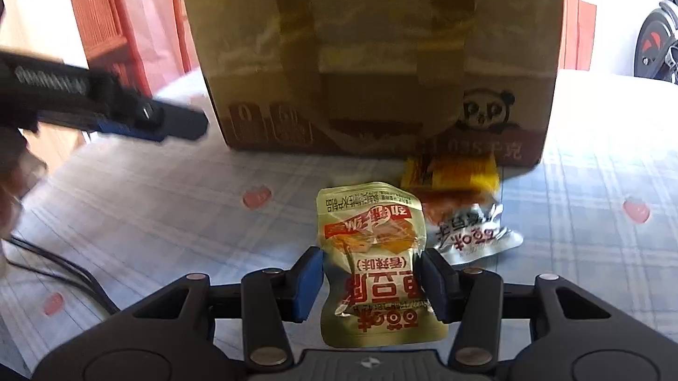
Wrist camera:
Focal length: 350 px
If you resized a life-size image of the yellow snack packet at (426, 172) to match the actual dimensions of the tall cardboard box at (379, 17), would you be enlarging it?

yes

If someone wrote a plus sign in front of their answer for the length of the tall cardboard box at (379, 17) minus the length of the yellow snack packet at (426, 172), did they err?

no

